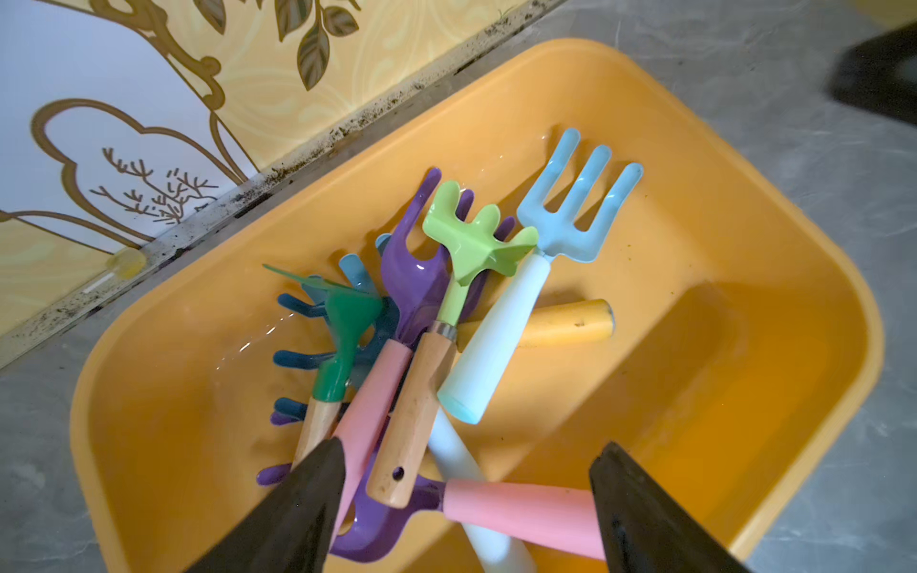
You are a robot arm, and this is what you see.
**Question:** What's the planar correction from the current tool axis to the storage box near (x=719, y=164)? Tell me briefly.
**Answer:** It needs 0.154 meters to the right and 0.059 meters up.

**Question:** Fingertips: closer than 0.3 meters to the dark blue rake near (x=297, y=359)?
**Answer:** yes

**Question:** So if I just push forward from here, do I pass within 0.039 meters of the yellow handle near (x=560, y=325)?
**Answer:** no

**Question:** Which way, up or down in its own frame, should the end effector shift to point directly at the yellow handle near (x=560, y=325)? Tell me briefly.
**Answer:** It's down in the gripper's frame.

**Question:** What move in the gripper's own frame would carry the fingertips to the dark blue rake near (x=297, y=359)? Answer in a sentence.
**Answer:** Go 0.101 meters to the left, 0.044 meters down and 0.093 meters forward.

